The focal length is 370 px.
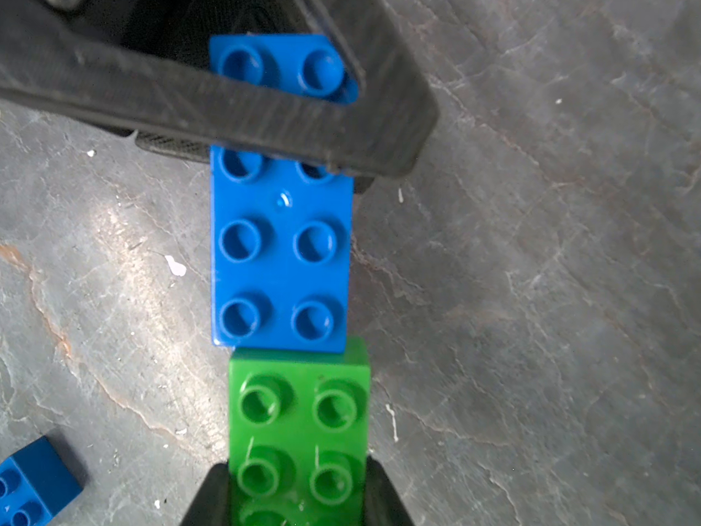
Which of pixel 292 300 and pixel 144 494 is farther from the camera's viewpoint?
pixel 144 494

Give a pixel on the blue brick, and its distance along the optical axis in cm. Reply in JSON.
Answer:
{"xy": [280, 259], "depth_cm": 8.0}

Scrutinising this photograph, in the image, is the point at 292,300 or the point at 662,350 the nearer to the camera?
the point at 292,300

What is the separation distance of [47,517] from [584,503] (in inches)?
8.90

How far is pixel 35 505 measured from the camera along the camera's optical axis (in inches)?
5.46

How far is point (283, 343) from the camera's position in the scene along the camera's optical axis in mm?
82

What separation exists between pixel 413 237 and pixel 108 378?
5.99 inches

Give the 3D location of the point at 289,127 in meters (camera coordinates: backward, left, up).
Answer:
(-0.066, 0.011, 0.023)

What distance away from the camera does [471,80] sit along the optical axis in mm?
166

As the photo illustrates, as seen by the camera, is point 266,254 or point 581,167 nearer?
point 266,254

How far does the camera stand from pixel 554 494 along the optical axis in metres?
0.17

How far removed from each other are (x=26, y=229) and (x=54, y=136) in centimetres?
4.4

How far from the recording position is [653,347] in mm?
169

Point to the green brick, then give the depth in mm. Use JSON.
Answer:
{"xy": [299, 415], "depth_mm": 80}

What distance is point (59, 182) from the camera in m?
0.16

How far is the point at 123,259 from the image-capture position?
0.522ft

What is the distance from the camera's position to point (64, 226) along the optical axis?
0.16 meters

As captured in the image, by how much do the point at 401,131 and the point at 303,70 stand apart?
0.073 feet

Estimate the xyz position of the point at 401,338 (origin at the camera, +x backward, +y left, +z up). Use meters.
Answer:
(-0.165, -0.020, -0.030)
